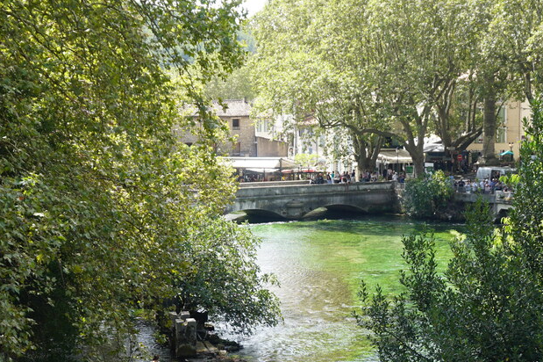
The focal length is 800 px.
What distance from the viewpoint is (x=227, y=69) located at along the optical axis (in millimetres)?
12674

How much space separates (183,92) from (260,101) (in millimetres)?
28607

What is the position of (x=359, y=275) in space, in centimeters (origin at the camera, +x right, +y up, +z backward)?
(352, -379, -3184)

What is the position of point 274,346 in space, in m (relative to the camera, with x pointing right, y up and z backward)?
(0.07, -4.63, -22.01)

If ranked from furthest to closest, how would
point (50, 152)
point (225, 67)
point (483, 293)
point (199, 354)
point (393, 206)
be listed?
point (393, 206)
point (199, 354)
point (225, 67)
point (50, 152)
point (483, 293)

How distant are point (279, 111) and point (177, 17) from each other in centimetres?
3432

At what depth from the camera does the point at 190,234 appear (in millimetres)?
21792

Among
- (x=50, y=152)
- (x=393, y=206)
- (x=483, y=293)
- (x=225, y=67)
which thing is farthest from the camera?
(x=393, y=206)

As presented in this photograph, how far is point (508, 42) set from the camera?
41.7 m

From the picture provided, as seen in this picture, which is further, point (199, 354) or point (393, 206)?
point (393, 206)

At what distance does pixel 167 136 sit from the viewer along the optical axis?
12725mm

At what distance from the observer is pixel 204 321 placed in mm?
23130

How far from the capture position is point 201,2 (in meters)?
12.7

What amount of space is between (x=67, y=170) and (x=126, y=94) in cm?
171

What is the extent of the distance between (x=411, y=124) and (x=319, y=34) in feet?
26.7

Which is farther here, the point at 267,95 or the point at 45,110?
the point at 267,95

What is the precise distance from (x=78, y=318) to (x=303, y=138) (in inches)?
1483

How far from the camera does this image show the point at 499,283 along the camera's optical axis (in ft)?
28.6

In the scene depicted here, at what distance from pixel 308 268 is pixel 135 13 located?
22.4m

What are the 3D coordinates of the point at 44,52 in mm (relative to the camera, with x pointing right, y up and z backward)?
(-3353, 1888, -11833)

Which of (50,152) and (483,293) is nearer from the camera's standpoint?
(483,293)

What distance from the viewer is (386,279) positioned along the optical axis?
100 ft

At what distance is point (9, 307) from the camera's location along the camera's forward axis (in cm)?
834
